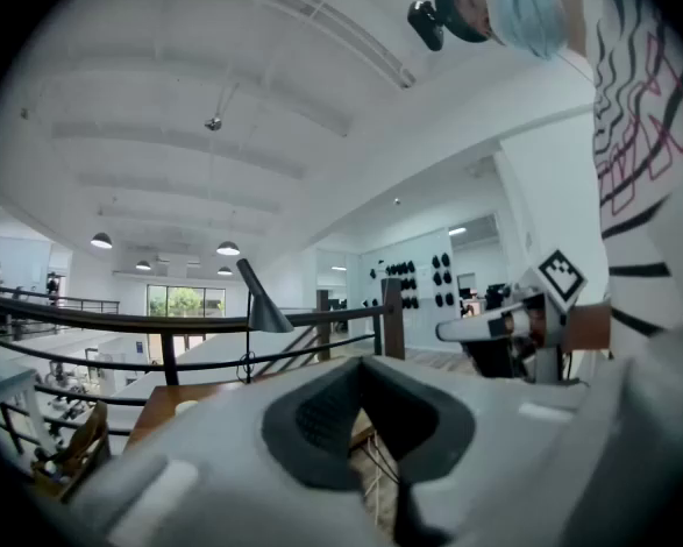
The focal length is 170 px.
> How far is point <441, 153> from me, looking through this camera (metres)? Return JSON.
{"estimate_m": 1.25}
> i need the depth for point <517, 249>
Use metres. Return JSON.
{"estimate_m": 2.08}
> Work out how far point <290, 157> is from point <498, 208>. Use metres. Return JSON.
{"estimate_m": 4.00}
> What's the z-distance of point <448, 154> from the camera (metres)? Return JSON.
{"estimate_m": 1.20}
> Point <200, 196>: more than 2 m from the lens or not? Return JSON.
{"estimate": true}
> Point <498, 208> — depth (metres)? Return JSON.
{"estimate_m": 2.32}
